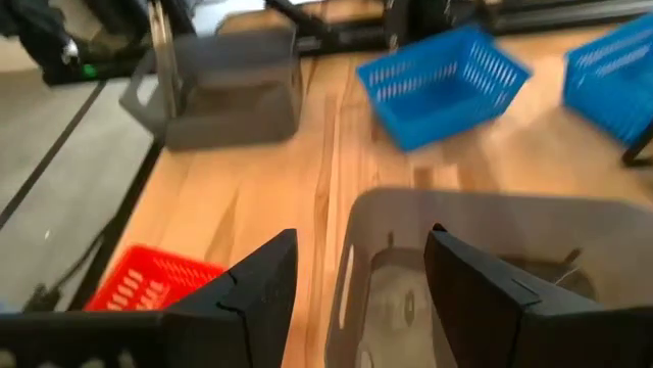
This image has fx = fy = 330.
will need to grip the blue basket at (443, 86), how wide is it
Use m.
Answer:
Looks like 0.150 m.
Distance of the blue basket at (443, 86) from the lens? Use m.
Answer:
That's 0.419 m.
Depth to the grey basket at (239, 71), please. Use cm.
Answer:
I'd say 45.3 cm.
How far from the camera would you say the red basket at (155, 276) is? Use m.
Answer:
That's 0.296 m.
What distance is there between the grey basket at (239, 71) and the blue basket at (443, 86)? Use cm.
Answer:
I'd say 27.3 cm.
